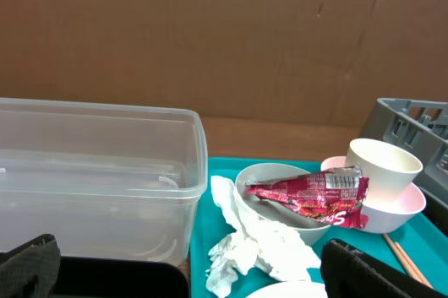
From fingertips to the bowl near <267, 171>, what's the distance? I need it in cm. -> 28.5cm
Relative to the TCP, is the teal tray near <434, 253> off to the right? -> Yes
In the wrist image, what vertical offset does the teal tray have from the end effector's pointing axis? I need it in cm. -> Down 17.1cm
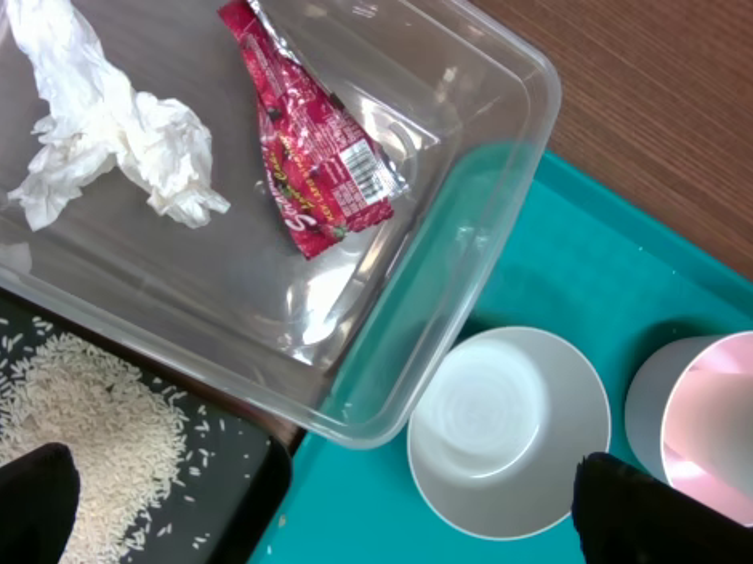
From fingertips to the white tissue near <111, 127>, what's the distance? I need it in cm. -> 20.5cm
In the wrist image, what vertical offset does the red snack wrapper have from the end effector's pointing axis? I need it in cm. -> Up 0.4cm
